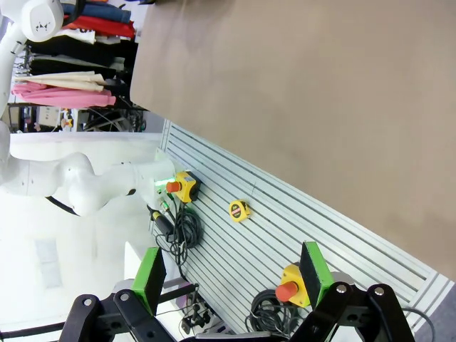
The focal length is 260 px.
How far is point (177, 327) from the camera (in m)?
0.938
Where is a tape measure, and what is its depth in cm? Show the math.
Position in the image: (239, 211)
Endpoints: (234, 201), (243, 219)
Size in pixels = sqrt((243 - 234)**2 + (219 - 201)**2) = 20 px
True size ~ 5.7 cm
Distance from the camera = focal length * true size / size in pixels = 260 * 5.7 / 20 = 74.1 cm
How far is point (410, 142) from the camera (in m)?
0.283
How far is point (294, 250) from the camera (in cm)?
59.7
